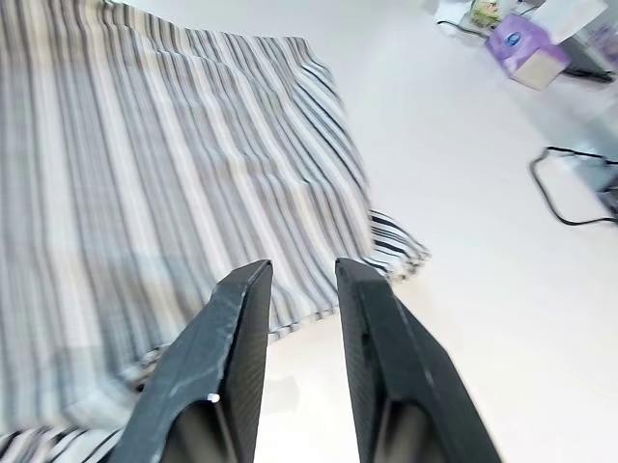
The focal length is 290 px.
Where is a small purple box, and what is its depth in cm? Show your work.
Position in the image: (526, 43)
Endpoints: (498, 25), (553, 79)
Span in the image = sqrt((553 - 498)^2 + (79 - 25)^2) = 77 px
Actual span ≈ 14.9 cm
Distance from the camera = focal length * actual span / span in the image = 290 * 14.9 / 77 = 56.1 cm
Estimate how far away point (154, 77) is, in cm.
24.9
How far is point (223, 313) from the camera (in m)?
0.067
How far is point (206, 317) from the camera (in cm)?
6.7
